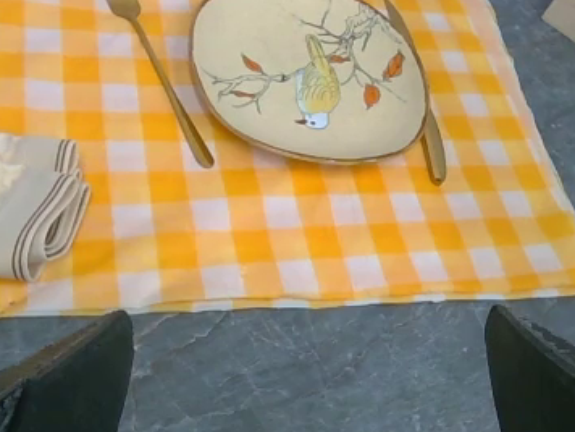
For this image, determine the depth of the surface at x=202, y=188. 44.1 centimetres, roughly.
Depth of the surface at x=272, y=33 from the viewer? The camera is 53.1 centimetres from the surface at x=272, y=33.
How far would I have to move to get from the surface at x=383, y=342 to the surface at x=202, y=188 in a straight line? They're about 16.1 centimetres apart.
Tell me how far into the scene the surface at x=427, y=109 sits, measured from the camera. Looks like 50.9 centimetres.
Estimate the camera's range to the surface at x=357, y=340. Roughly 41.2 centimetres.
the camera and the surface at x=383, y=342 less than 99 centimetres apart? Yes
